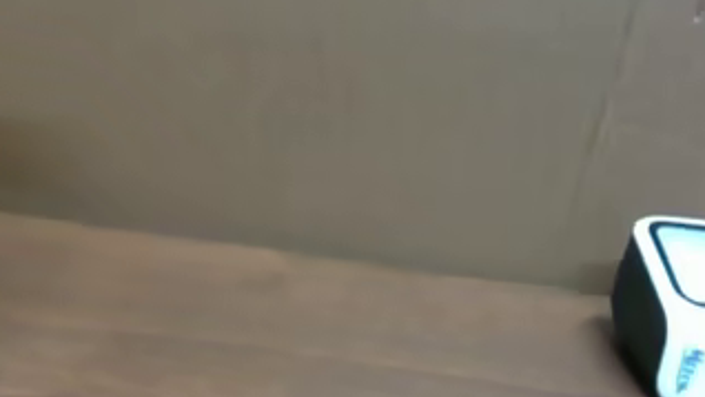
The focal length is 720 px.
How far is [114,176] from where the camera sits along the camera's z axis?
25.65 inches

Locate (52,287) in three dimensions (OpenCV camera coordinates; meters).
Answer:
(-0.227, 0.066, 0.515)

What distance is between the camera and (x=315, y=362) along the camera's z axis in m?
0.476

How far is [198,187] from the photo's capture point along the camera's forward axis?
64.9cm

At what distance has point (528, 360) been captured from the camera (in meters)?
0.524

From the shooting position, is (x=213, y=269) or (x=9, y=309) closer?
(x=9, y=309)

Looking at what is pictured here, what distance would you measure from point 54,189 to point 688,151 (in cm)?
54.4

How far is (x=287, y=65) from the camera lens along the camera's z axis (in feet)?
2.008

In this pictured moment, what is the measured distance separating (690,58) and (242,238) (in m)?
0.380

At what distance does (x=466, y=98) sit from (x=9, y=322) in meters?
0.391

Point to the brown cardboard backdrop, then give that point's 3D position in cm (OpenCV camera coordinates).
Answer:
[291, 47], at (-5.2, -12.3, 60.8)

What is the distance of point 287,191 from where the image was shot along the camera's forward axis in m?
0.644

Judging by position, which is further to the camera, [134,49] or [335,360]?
[134,49]

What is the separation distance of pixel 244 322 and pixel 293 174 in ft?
0.565

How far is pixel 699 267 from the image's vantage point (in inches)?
20.65

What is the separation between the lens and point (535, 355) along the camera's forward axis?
0.530 m

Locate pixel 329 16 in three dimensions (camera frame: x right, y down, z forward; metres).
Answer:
(-0.021, -0.144, 0.598)
